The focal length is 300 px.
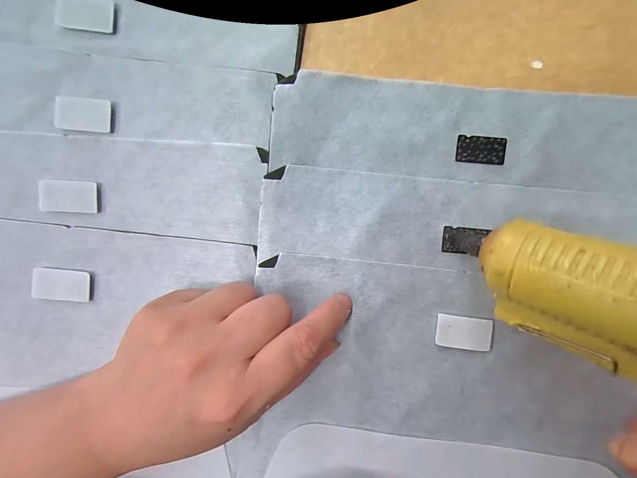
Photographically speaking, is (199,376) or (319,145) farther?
(319,145)

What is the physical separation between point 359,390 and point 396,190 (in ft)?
0.410

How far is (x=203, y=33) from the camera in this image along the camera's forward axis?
17.9cm

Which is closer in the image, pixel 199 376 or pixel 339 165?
pixel 199 376

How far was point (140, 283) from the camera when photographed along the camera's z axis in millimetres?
188

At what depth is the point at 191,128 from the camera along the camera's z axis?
0.596ft

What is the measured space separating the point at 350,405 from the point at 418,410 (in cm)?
4.1

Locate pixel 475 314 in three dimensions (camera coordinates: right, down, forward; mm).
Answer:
(94, 45, 186)

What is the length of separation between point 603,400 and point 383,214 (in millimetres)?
171

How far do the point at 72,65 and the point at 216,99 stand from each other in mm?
89

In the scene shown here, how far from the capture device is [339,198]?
0.187 meters

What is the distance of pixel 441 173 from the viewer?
18.8cm

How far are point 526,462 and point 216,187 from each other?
0.250 m

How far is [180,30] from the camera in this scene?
17.9 centimetres

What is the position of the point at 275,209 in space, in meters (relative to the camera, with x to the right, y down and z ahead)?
(-0.026, -0.018, 0.185)

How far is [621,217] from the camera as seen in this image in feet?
0.604

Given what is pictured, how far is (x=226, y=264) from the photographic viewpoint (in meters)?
0.189

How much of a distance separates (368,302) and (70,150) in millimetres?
204

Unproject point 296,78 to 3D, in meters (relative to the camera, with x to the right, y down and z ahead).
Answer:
(-0.013, -0.095, 0.177)

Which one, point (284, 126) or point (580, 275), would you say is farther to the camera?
point (284, 126)

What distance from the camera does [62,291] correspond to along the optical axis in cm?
18.2
